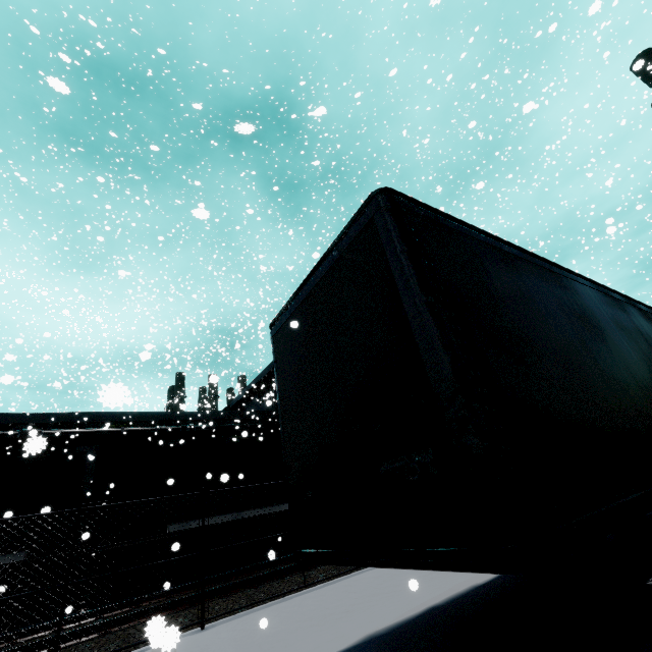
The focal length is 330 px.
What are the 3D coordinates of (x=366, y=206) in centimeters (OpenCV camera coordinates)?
(38, -114, 311)

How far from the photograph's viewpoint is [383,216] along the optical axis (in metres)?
2.84

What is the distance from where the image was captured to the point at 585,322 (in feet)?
13.1

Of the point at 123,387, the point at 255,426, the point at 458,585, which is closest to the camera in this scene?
the point at 123,387

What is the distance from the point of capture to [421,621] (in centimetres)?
366

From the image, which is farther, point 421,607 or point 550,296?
point 421,607

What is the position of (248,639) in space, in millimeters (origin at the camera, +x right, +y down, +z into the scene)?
(-1293, 5199, 5410)

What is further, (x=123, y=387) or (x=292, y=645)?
(x=292, y=645)

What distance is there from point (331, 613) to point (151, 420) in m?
25.4

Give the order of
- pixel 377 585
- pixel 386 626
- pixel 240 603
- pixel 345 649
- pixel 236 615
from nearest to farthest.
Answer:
1. pixel 345 649
2. pixel 386 626
3. pixel 236 615
4. pixel 240 603
5. pixel 377 585

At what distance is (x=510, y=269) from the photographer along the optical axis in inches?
141

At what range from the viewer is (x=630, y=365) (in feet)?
13.3

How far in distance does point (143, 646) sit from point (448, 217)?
783 cm

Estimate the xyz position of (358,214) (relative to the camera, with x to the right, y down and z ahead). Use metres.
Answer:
(0.31, -1.09, 3.18)

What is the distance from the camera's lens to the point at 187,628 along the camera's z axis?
18.8 ft

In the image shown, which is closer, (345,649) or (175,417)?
(345,649)

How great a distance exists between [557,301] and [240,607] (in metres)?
7.37

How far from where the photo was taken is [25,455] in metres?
7.91

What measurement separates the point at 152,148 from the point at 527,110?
4.44 m

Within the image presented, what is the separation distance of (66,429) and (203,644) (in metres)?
25.0

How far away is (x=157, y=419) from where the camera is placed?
2706 centimetres

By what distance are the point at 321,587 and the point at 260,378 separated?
30631 millimetres

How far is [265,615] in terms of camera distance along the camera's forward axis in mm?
5992
